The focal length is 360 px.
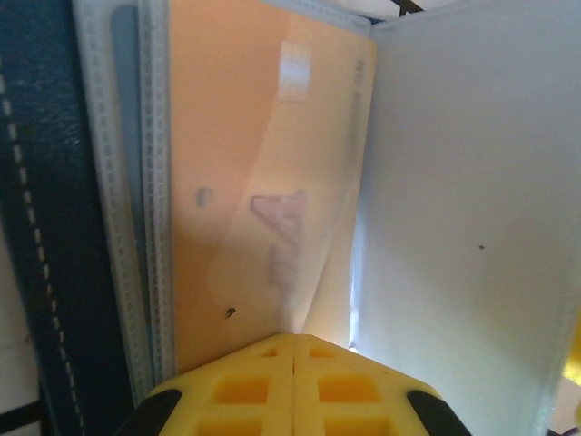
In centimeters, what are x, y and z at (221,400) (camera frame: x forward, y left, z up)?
(6.8, 1.3, -3.4)

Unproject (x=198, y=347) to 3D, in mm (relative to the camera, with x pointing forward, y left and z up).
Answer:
(80, 20, -28)

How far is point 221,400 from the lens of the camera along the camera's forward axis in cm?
6.8

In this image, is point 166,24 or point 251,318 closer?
point 166,24

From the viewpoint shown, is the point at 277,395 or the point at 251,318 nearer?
the point at 277,395

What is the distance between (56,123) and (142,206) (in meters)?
0.019

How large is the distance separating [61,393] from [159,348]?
1.8cm

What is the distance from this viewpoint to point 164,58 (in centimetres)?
6.2

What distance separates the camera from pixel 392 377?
67 millimetres

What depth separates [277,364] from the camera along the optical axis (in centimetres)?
7.3

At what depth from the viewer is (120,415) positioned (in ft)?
0.241

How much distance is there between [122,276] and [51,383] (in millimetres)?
22

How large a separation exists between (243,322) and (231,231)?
0.077ft

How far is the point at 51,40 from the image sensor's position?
52mm

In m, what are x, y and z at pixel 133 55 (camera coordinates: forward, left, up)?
(0.060, 0.026, 0.028)

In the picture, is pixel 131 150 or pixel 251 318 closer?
pixel 131 150

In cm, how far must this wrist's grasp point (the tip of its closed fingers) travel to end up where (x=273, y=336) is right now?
0.9

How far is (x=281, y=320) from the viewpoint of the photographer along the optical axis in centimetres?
9.4

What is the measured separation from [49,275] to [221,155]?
0.037 m

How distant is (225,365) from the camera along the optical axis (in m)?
0.073

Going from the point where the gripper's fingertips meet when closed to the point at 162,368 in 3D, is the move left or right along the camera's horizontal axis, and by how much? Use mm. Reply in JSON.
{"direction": "left", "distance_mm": 28}

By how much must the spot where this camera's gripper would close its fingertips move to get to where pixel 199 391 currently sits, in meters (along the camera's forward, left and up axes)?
(-0.030, 0.017, 0.004)

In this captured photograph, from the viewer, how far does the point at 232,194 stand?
0.252 feet
